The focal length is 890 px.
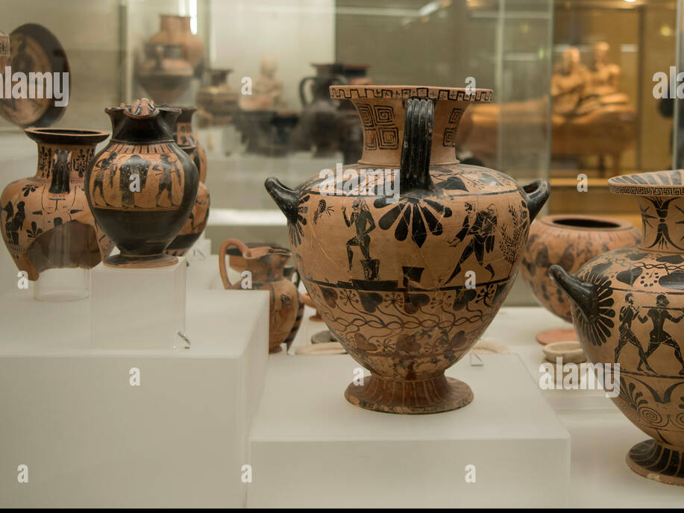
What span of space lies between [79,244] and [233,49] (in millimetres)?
1760

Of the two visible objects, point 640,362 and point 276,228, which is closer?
point 640,362

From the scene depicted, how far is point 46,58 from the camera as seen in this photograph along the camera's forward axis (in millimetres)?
3523

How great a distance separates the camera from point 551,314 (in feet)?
11.7

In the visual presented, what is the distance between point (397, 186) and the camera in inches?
73.5

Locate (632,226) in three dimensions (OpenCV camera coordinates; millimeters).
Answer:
(960, -100, 2927)

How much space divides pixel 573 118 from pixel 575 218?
137cm

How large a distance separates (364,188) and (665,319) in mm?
685

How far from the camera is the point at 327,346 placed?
9.18ft

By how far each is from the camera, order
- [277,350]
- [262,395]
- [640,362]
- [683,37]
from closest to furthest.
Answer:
[640,362], [262,395], [277,350], [683,37]

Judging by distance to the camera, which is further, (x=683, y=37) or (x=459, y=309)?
(x=683, y=37)

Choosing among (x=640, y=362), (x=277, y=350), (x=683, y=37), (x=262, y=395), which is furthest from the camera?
(x=683, y=37)

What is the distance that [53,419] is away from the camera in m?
1.96

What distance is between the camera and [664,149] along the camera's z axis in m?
4.09

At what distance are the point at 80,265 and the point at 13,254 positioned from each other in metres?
0.18

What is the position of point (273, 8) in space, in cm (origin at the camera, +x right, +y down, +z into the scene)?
(-31, -111, 394)

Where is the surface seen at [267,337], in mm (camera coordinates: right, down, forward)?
(-203, 220, 2444)

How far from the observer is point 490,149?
4.12 metres

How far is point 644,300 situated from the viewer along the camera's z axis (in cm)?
188

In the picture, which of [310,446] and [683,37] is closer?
[310,446]

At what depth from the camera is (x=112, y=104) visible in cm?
398

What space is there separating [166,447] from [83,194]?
820mm

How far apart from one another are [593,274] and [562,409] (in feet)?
2.14
